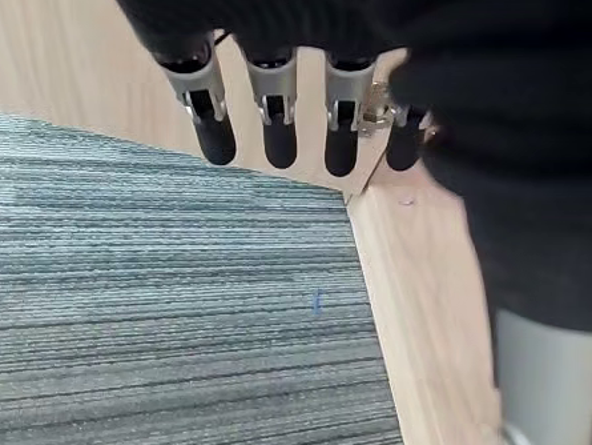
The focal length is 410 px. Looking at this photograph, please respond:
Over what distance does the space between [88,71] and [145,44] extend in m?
0.287

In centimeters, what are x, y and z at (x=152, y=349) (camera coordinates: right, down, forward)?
(-12.2, 10.9, 34.8)

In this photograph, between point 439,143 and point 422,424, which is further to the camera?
point 422,424

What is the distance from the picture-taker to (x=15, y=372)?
31.4 cm

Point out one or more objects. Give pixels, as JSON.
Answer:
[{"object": "wooden panel", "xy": [20, 7]}]

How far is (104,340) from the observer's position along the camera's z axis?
34.3 cm

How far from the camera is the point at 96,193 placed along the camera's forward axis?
417mm

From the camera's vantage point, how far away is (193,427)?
1.062ft

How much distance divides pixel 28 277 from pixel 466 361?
379mm

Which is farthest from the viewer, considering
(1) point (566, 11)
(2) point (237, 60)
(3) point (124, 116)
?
(3) point (124, 116)

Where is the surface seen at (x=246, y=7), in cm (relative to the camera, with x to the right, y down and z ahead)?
(-0.8, -3.7, 7.5)

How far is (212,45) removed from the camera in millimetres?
114

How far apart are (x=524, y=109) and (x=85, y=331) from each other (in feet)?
1.213

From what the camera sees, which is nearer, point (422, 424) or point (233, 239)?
point (422, 424)

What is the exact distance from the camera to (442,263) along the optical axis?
38.9cm

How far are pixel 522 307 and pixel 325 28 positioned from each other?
0.057 metres

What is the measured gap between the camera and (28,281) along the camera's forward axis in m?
0.354

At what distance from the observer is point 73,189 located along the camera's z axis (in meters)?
0.413
